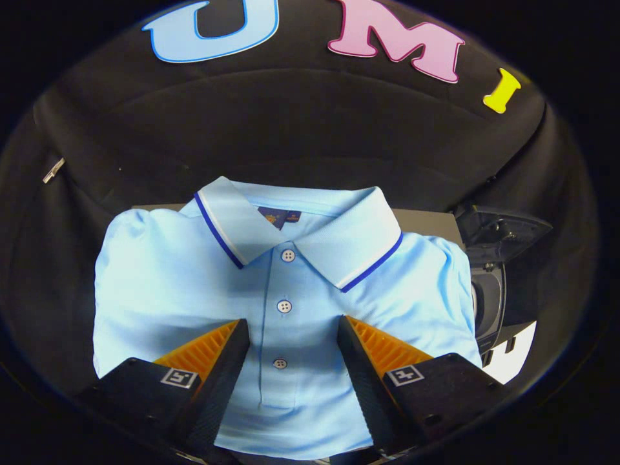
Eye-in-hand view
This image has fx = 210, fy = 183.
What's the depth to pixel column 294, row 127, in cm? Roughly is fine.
51 centimetres
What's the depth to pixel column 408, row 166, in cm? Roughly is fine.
67 centimetres
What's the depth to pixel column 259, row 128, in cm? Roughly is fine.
50 centimetres
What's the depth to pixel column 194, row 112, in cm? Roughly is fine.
40 centimetres
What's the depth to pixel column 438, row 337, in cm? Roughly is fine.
12 centimetres
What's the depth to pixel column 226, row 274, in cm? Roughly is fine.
15 centimetres
